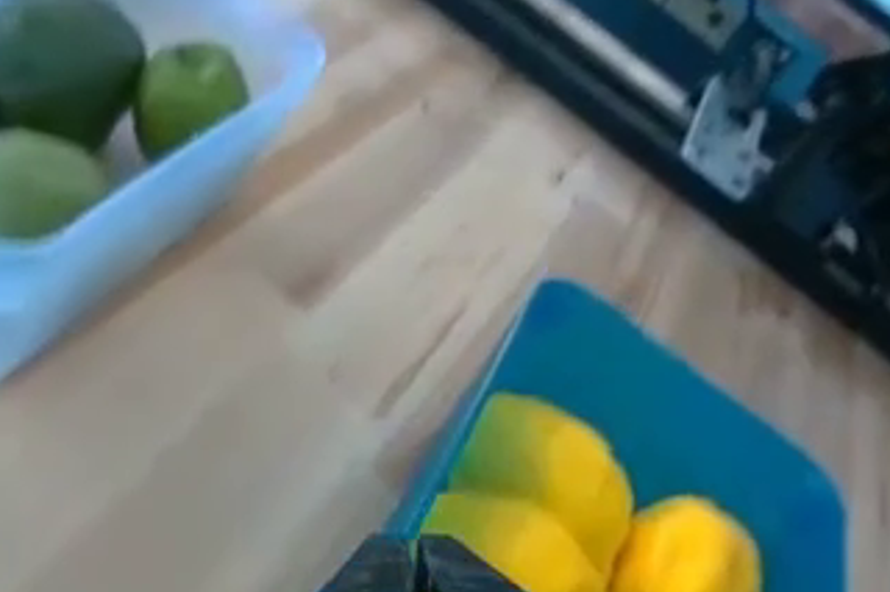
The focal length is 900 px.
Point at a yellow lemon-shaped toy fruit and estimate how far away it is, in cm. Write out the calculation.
Location: (538, 457)
Opposite edges: (473, 430), (630, 519)
Apparent size = √((630 − 473)² + (519 − 430)²) = 180 px
Real size ≈ 5.7 cm
Distance from the camera = focal length × real size / apparent size = 900 × 5.7 / 180 = 28.5 cm
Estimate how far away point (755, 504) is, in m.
0.31
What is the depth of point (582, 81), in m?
0.57
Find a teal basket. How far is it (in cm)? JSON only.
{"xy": [582, 359], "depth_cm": 30.6}
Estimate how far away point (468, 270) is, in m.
0.41
